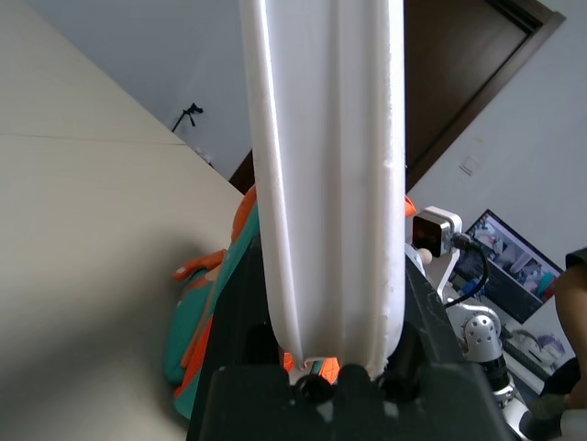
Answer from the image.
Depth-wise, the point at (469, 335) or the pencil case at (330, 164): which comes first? The pencil case at (330, 164).
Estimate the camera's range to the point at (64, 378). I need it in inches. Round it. Approximately 11 inches.
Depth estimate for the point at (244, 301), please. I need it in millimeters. Approximately 88 millimeters.
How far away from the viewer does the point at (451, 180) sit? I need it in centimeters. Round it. Approximately 225 centimeters.
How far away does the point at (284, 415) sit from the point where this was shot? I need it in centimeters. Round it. Approximately 6 centimeters.
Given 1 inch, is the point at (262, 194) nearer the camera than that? No.
